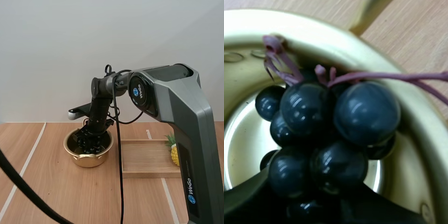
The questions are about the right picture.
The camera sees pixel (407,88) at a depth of 6.5 cm.
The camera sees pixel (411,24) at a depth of 12.6 cm.
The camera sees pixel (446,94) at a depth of 12.9 cm.
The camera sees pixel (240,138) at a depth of 14.1 cm.
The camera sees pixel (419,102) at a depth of 6.5 cm.
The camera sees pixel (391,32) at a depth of 12.8 cm.
